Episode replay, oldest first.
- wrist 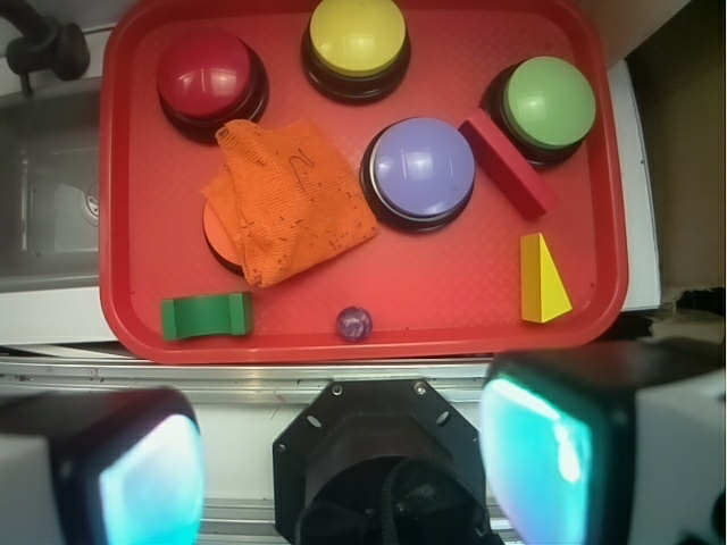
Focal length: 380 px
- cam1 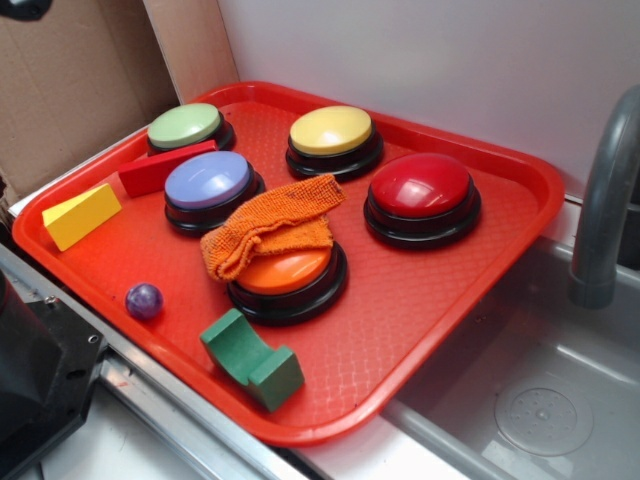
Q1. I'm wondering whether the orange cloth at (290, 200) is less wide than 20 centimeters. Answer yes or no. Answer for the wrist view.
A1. yes

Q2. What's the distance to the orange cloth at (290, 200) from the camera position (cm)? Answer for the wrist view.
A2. 24.0 centimeters

